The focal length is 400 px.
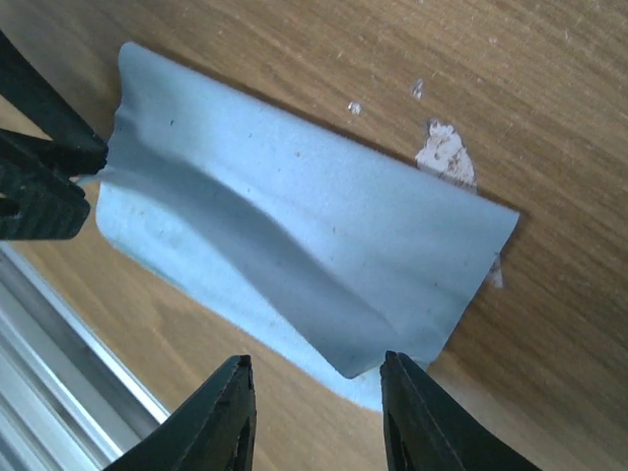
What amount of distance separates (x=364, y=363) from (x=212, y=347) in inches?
2.27

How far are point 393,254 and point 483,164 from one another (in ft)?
0.110

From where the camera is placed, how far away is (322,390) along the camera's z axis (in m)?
0.128

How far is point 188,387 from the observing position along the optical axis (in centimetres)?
15.0

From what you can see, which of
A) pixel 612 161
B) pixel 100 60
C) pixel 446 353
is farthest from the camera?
pixel 100 60

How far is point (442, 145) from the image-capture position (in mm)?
105

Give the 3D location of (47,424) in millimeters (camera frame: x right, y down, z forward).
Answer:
(-128, 91, 188)

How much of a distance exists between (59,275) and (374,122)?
0.490 ft

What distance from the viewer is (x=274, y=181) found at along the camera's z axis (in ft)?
0.409

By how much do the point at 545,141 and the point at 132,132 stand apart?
133 mm

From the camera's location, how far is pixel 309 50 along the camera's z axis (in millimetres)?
116

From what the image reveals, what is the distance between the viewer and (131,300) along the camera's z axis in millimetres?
156

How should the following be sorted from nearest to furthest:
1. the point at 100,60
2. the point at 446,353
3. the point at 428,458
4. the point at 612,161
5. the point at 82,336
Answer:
the point at 428,458
the point at 612,161
the point at 446,353
the point at 100,60
the point at 82,336

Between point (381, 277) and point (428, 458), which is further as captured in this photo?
point (381, 277)

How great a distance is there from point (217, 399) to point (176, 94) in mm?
106

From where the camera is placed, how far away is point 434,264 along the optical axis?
109 mm

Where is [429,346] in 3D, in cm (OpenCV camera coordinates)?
(3.3, 3.2, 11.3)

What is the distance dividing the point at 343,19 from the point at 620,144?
7.7 centimetres

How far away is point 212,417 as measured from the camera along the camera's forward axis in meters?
0.066

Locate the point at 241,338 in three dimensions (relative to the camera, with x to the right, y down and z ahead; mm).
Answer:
(-25, 36, 138)

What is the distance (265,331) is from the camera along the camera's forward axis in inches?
5.24

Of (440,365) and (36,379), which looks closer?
(440,365)

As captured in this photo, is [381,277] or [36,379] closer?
[381,277]
